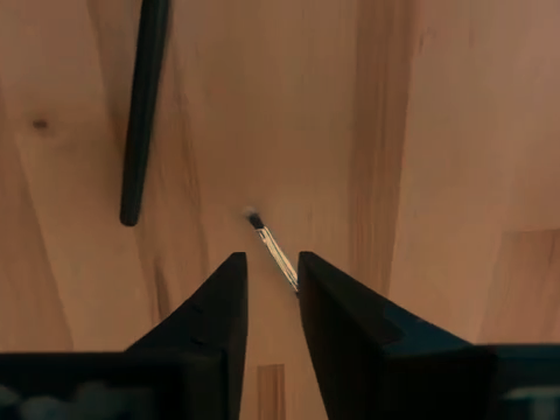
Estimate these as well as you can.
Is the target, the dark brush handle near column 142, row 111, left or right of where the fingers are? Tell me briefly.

Left, that's it.

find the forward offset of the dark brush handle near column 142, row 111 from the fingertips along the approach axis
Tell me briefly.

0.025 m in the pointing direction.

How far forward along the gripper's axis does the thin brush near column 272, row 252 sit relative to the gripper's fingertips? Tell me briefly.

0.032 m.

